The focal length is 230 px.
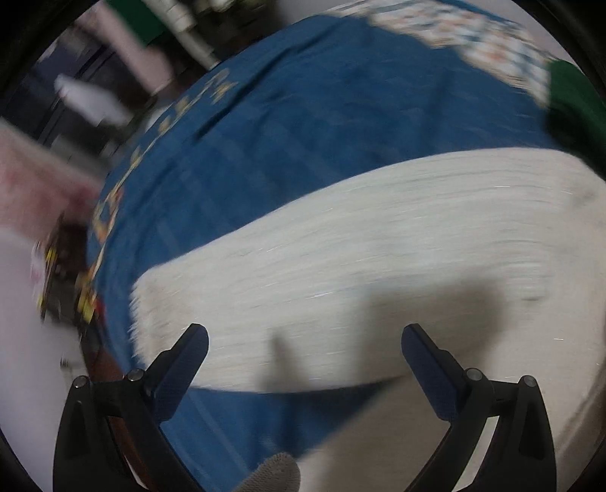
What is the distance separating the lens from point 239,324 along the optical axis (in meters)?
0.18

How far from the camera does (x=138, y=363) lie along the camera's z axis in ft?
0.66

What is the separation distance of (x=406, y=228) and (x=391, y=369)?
0.10 m

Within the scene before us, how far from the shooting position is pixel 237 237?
0.694ft

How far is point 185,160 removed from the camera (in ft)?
0.95

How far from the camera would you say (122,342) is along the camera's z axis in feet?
0.72

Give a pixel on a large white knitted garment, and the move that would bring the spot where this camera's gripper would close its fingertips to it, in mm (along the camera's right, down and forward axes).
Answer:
(379,242), offset (57, -45, 39)

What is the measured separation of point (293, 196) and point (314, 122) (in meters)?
0.11

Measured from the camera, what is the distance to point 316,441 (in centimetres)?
13.3

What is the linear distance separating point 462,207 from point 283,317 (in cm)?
17.2

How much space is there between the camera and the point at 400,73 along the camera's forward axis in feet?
0.79

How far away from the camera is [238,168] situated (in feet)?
0.82

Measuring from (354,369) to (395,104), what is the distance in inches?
11.26

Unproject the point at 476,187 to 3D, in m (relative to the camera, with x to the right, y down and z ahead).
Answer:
(0.155, -0.062, 0.160)

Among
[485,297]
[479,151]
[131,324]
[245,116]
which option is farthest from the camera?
[245,116]

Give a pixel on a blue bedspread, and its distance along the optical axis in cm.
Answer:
[303, 125], 24.9 cm

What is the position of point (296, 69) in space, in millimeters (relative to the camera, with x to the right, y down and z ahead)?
(-13, -316, 298)

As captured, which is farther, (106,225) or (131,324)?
(106,225)

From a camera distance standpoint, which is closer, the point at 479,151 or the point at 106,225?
the point at 479,151
